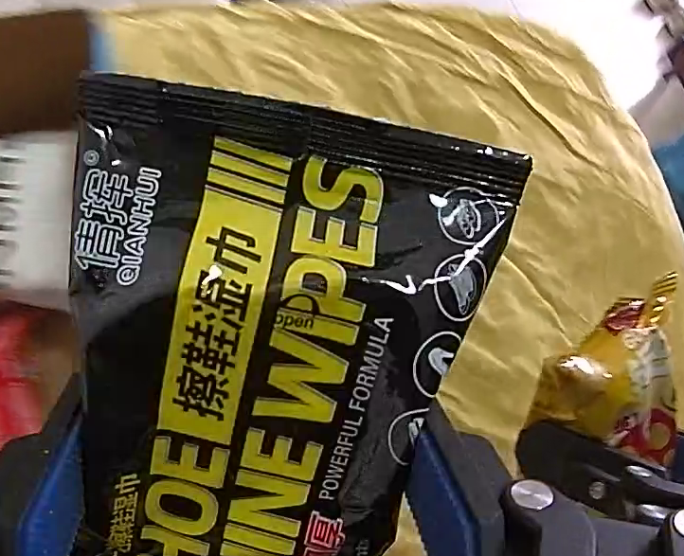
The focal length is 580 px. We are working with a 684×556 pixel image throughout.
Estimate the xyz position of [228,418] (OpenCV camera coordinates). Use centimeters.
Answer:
(-1.9, 2.4, 9.4)

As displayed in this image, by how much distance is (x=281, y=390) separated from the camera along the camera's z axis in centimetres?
9.3

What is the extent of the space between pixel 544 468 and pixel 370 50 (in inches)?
14.30

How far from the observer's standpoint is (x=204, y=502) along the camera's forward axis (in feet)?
0.323

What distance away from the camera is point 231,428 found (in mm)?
94

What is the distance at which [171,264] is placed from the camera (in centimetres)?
8.7

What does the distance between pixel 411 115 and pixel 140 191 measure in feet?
1.245

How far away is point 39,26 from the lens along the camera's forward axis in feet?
0.824

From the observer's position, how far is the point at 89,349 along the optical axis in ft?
0.290

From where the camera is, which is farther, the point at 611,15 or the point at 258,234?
the point at 611,15

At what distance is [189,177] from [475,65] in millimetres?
443

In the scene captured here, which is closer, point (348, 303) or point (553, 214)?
point (348, 303)

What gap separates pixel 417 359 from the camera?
0.310ft

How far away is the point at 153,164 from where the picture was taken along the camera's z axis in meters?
0.084

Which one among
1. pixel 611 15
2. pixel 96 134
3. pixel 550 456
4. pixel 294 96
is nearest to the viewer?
pixel 96 134

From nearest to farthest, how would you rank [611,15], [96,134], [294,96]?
[96,134]
[294,96]
[611,15]

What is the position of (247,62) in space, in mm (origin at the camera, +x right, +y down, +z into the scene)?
(-67, -158, 396)

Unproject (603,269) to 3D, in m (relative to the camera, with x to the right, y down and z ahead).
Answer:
(0.224, -0.003, 0.455)

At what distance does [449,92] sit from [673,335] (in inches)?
11.80

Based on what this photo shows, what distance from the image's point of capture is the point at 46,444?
8.6cm

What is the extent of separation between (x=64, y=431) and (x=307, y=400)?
1.69 inches

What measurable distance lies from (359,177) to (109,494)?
0.073m

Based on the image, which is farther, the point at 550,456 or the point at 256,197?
the point at 550,456
